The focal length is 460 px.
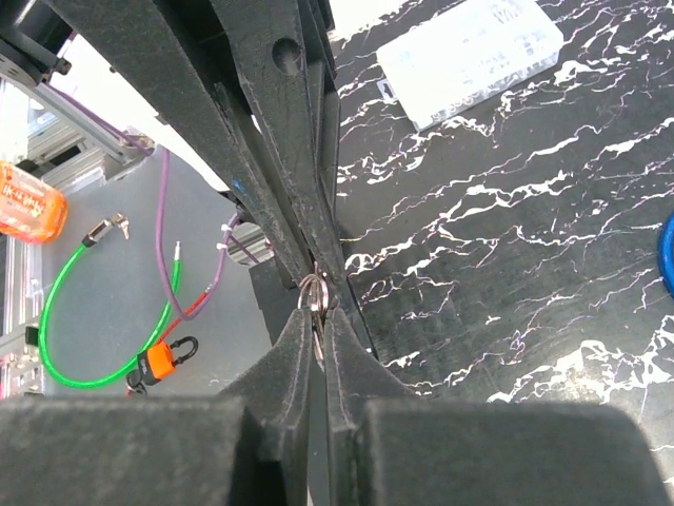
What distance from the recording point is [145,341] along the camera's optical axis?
25.32 inches

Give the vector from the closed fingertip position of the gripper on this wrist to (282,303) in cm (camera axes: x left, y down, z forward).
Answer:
(6.5, 4.4, 44.2)

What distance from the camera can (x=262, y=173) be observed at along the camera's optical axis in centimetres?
14.3

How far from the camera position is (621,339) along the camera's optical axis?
0.449 meters

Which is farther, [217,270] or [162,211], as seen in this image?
[162,211]

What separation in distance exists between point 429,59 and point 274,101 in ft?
1.795

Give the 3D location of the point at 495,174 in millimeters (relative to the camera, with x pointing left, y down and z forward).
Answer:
(-191, -95, 558)

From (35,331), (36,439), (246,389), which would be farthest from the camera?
(35,331)

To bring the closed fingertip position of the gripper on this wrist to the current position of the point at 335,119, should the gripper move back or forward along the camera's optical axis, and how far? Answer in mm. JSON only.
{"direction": "forward", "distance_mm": 36}

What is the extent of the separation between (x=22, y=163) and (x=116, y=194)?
26.9cm

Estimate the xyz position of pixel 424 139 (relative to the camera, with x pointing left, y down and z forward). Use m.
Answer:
(-0.116, -0.150, 0.610)

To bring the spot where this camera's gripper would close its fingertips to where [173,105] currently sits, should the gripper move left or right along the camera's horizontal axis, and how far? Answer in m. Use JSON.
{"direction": "left", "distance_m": 0.039}

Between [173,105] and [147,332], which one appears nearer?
[173,105]

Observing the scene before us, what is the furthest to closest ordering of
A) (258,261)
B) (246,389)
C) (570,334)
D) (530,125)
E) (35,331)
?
(35,331) > (258,261) > (530,125) > (570,334) > (246,389)

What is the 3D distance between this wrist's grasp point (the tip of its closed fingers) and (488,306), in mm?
395

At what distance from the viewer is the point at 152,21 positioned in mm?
109

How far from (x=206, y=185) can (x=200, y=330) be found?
234 mm

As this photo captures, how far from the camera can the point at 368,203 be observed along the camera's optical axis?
1.980 ft

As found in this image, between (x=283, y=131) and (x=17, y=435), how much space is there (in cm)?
11.2

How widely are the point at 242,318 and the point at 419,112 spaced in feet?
1.178

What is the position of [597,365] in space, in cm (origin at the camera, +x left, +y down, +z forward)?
(-25.4, 10.9, 44.8)

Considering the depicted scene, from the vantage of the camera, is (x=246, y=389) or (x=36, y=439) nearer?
(x=36, y=439)

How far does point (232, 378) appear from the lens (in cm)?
57.5

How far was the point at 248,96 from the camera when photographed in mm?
128

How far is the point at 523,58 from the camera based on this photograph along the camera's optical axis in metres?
0.566

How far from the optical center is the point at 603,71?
22.01 inches
